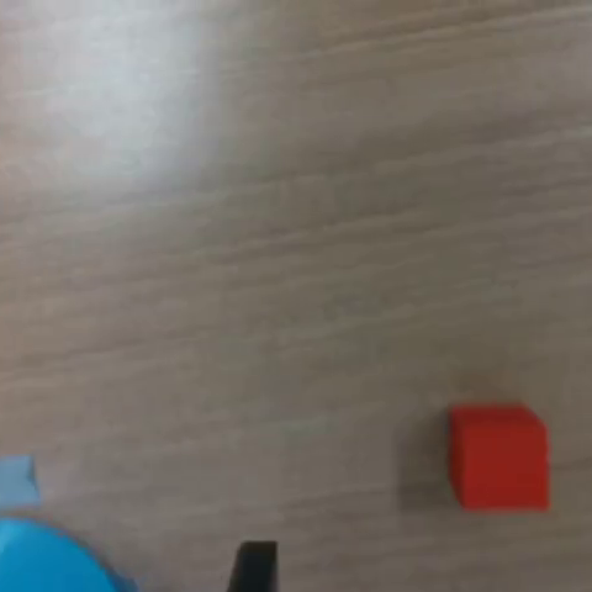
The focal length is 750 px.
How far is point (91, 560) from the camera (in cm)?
24.0
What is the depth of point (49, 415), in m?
0.24
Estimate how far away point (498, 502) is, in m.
0.22
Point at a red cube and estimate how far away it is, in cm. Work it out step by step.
Pixel: (500, 440)
Edge pixels: (450, 457), (546, 457)
Span in the image = 546 − 450 = 96 px
Real span ≈ 2.9 cm
Distance = focal length × real span / span in the image = 750 × 2.9 / 96 = 22.7 cm
